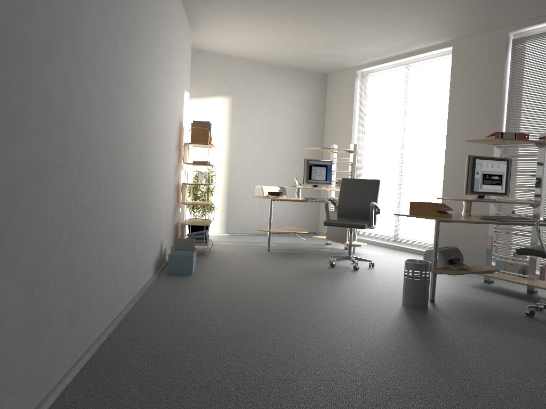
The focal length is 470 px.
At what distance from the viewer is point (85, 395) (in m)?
2.07

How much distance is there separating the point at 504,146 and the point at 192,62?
4799 millimetres

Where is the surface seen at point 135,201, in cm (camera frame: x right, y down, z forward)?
(-103, -2, 354)

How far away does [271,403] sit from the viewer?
6.84 feet

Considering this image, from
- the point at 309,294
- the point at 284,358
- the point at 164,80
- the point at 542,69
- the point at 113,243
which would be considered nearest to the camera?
the point at 284,358

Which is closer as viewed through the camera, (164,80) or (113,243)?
(113,243)

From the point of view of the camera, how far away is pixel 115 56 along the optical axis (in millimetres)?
2802

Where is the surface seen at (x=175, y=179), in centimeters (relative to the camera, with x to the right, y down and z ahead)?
(-117, -30, 567)

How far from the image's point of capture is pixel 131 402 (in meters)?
2.03

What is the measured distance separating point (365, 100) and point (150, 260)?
5.30 metres

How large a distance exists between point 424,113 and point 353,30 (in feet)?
5.59

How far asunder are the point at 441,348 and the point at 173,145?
3.62 m

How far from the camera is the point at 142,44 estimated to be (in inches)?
139

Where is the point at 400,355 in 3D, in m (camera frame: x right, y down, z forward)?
(0.74, 0.88, 2.75)

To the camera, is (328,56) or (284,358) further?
(328,56)

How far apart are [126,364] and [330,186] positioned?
17.4 ft

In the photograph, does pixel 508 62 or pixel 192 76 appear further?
pixel 192 76

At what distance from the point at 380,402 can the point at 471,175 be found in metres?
2.97

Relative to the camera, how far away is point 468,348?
2933 millimetres

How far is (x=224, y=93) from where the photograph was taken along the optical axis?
7.83 m

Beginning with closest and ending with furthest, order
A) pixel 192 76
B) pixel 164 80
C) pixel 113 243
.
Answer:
pixel 113 243, pixel 164 80, pixel 192 76

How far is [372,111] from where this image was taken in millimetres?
7904

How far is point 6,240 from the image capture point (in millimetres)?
1586
